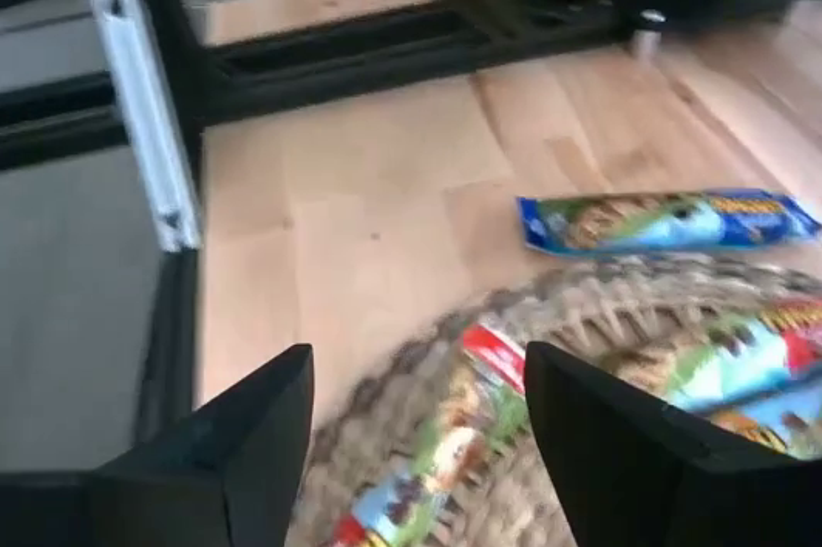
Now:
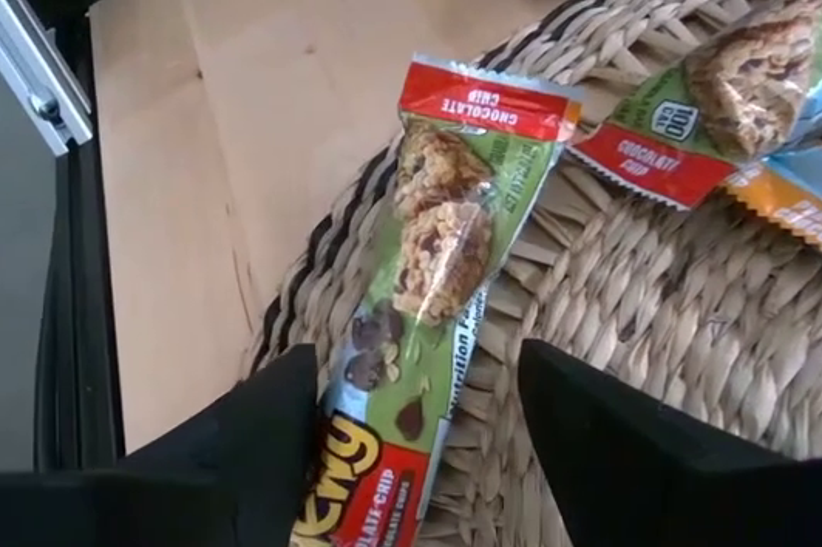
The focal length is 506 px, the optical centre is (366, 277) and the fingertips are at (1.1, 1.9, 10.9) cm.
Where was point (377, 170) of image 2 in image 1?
[408, 353]
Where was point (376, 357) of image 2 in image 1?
[405, 508]
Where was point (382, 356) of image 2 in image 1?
[408, 509]
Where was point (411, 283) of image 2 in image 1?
[439, 474]
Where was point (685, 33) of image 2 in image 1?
[617, 327]
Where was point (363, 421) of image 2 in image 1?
[387, 540]
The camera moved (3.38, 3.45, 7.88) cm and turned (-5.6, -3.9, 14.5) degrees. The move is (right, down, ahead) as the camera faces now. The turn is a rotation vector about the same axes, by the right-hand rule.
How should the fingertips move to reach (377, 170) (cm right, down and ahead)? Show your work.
Match in image 1: (408, 353)
Lens distortion: small
Without the rotation = (408, 353) rotated by (5.6, 3.9, -14.5) degrees = (454, 287)
Shift in y = 287 − 170 = 117 px
Pixels from centre = 287 − 277 = 10 px
Depth = (focal length × move down − pixels from centre × move ahead) / shift = (506 × 3.45 − 10 × 7.88) / 117 = (1745.7 − 78.8) / 117 = 1666.9 / 117 = 14.2 cm
Right of the camera = (x − centre x) × depth / focal length = (377 − 366) × 14.2 / 506 = 0.3 cm
Down from the camera = (y − centre y) × depth / focal length = (170 − 277) × 14.2 / 506 = -3.0 cm
From the fingertips = (right, down, depth) − fingertips = (0.3, -3.0, 14.2) − (1.1, 1.9, 10.9) = (-0.8, -4.9, 3.3) cm
Would closing now pinch that exact spot? no
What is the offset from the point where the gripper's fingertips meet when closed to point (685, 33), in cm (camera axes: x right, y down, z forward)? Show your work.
Match in image 1: (617, 327)
Lens distortion: small
Without the rotation = (617, 327) rotated by (5.6, 3.9, -14.5) degrees = (660, 208)
Shift in y = 208 − 33 = 175 px
Pixels from centre = 208 − 277 = -69 px
Depth = (focal length × move down − pixels from centre × move ahead) / shift = (506 × 3.45 − (-69) × 7.88) / 175 = (1745.7 − (-543.72)) / 175 = 2289.42 / 175 = 13.1 cm
Right of the camera ≈ 8.4 cm
Down from the camera ≈ -6.4 cm
From the fingertips = (right, down, depth) − fingertips = (8.4, -6.4, 13.1) − (1.1, 1.9, 10.9) = (7.3, -8.3, 2.2) cm
Would closing now pinch that exact spot? no
